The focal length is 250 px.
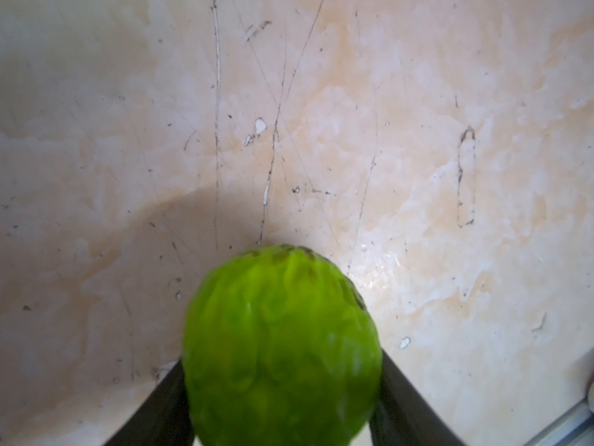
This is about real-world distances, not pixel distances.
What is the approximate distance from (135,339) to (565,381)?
28.3cm

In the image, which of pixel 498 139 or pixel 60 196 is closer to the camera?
pixel 60 196

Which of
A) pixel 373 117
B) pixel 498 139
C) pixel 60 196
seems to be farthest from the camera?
pixel 498 139

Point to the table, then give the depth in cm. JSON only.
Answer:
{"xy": [76, 154], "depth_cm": 10.6}

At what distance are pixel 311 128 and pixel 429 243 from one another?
9.5 cm

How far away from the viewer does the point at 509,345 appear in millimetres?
175

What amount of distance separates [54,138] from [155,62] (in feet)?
0.179

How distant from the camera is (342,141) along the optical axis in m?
0.139

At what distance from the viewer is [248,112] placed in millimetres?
125

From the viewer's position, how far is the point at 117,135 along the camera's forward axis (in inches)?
4.32

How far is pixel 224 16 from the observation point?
12.0 centimetres

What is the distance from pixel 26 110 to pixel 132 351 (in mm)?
110

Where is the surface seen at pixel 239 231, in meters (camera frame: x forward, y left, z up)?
(0.126, 0.030, -0.004)

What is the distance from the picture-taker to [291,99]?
0.130m

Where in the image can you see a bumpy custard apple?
(281,328)

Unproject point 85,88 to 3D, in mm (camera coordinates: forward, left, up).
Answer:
(106, 95, 56)

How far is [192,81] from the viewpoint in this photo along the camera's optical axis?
11.7 cm

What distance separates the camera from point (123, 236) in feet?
0.368

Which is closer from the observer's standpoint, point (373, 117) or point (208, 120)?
point (208, 120)
